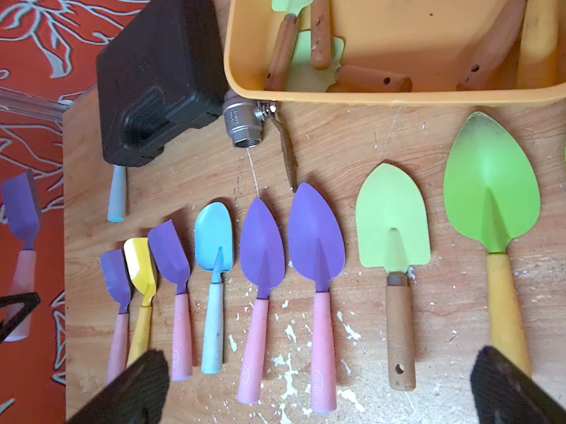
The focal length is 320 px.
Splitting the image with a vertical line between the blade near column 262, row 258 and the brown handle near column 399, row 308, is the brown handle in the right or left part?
right

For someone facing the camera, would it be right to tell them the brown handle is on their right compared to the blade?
no

